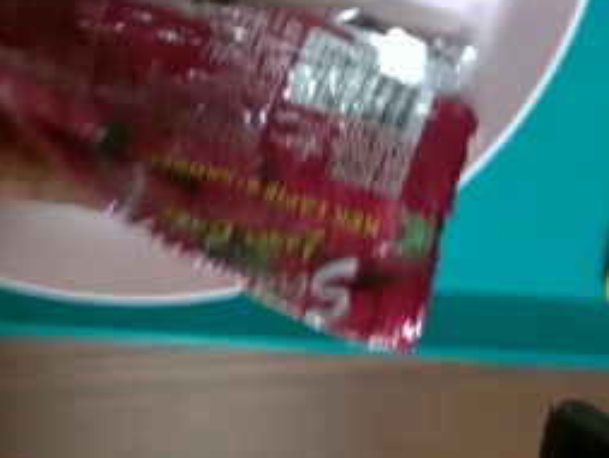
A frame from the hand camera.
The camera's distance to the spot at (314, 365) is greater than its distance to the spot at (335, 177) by 11.0 cm.
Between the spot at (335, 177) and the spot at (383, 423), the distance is 16.3 cm.
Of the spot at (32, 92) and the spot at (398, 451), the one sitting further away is the spot at (398, 451).
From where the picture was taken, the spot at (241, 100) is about 16.2 cm away.
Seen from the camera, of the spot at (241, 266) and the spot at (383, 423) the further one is the spot at (383, 423).
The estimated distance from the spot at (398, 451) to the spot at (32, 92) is 22.0 cm.
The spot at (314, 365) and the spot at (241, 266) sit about 11.6 cm from each other.
